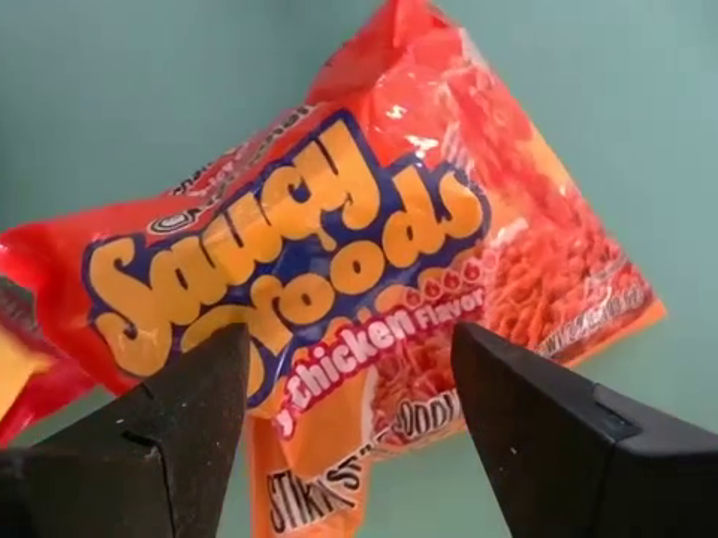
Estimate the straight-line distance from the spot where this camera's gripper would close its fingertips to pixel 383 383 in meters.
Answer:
0.008

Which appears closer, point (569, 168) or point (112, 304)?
point (112, 304)

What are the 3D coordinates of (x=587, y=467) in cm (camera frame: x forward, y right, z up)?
(6.8, 3.1, -2.7)

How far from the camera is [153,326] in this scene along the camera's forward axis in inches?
3.84

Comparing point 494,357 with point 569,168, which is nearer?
point 494,357

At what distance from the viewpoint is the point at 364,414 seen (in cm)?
10.5

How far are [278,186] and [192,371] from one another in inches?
1.57

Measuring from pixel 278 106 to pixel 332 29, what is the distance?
0.104ft

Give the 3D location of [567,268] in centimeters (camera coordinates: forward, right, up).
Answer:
(12.2, 5.0, 0.0)

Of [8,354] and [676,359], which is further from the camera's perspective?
[676,359]

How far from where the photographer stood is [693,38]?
0.16 m

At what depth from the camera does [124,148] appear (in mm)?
155

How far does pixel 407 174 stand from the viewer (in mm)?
100

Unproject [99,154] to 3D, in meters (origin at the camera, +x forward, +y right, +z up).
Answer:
(0.154, -0.086, 0.038)

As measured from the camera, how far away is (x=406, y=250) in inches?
4.01

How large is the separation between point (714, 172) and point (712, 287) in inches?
1.42

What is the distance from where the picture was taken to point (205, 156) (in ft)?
0.51

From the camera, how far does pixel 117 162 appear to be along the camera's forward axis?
154 millimetres

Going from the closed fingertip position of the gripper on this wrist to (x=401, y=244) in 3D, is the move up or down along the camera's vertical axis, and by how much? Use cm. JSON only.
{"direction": "up", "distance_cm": 2.4}

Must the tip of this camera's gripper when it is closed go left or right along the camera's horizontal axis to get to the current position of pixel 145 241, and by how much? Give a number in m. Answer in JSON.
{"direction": "left", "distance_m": 0.044}

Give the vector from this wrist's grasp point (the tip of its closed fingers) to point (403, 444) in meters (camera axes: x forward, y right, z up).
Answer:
(0.004, 0.009, -0.022)

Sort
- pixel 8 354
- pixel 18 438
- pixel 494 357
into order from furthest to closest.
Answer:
pixel 18 438, pixel 8 354, pixel 494 357

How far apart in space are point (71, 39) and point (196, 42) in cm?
4.4

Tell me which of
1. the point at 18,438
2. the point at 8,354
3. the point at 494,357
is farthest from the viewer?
the point at 18,438

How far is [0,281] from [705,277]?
0.22 m

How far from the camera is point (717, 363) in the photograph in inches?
6.13

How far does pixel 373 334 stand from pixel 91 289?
0.06 meters
